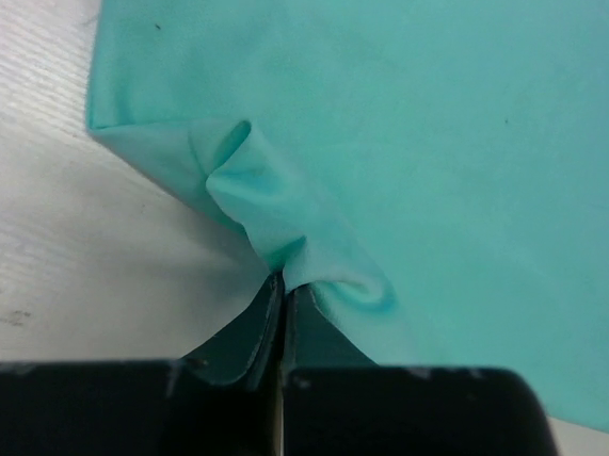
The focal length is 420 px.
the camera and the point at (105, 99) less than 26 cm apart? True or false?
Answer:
true
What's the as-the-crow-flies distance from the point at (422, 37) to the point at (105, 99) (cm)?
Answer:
15.2
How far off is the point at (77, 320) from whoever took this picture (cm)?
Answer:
16.6
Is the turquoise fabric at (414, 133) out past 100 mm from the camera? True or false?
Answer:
true
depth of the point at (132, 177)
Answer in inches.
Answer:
6.6
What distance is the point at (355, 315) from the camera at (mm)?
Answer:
209
